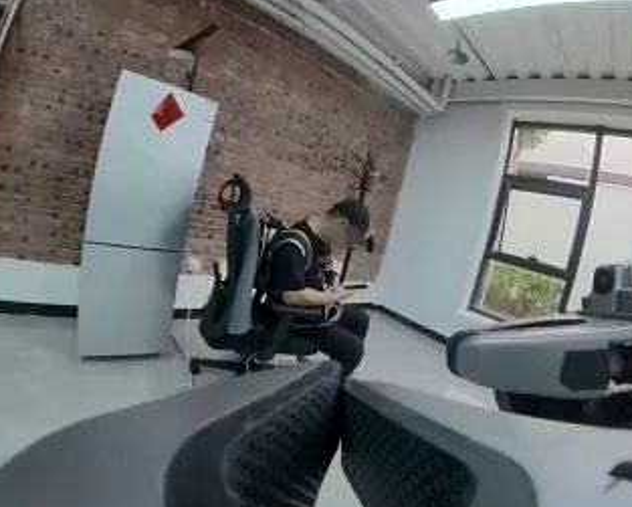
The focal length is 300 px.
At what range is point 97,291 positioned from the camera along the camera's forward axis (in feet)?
4.426

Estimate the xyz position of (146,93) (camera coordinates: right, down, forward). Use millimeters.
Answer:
(-803, -732, 1223)

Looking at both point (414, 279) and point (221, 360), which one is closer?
point (221, 360)

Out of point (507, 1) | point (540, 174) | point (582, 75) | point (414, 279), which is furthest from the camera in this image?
point (414, 279)

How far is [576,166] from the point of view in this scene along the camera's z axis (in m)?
2.288

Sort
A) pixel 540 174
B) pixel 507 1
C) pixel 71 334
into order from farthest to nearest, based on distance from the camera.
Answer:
pixel 540 174, pixel 71 334, pixel 507 1

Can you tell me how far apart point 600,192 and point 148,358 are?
3827 millimetres

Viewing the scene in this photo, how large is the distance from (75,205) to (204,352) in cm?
123.2

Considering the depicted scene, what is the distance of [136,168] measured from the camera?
51.35 inches

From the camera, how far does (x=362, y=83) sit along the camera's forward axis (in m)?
2.722

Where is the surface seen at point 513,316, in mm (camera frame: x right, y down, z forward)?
(2002, 667, 2731)

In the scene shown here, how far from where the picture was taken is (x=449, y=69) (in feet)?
8.827

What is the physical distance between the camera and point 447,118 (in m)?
3.114

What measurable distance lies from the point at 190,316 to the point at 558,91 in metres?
3.767

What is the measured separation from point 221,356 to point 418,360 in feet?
5.535

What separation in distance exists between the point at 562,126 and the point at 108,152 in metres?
3.710

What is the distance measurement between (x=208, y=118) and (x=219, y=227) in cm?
98.5

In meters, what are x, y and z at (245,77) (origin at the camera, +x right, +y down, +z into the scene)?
(-0.544, -1.307, 2.049)

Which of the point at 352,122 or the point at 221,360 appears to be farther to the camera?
the point at 352,122

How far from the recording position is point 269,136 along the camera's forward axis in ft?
7.599

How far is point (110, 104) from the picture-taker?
1566mm

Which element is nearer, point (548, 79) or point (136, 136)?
point (136, 136)

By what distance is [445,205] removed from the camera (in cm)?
311.9
